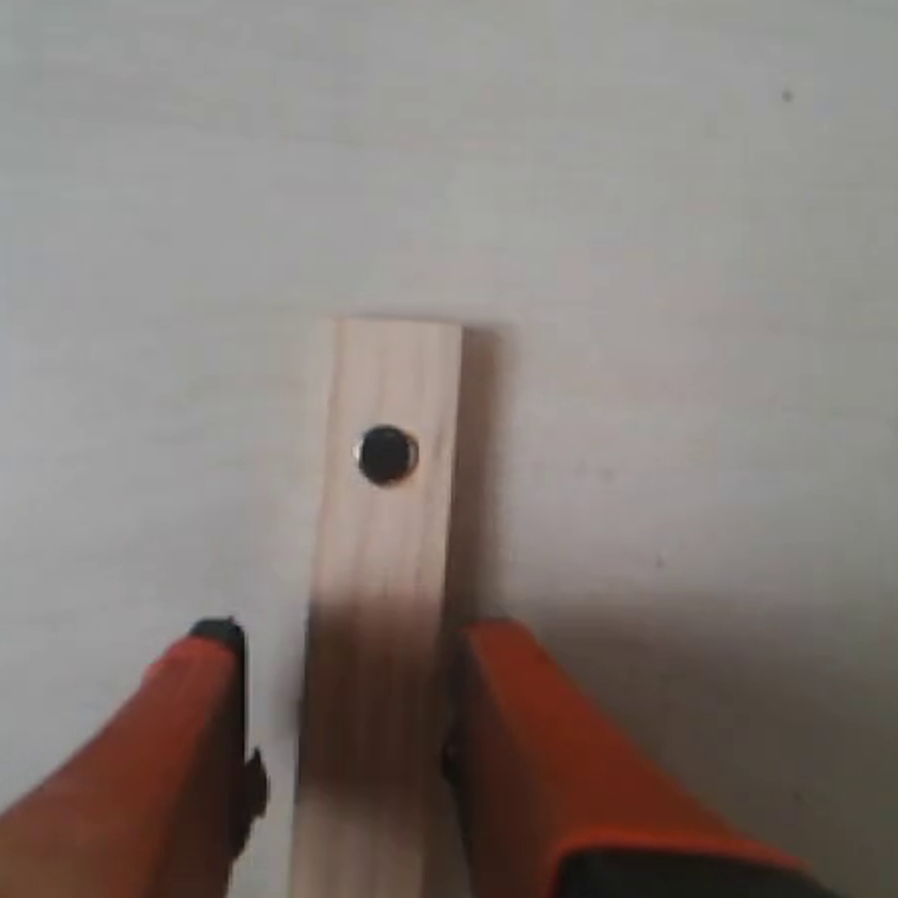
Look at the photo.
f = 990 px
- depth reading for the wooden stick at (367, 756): 5 in.
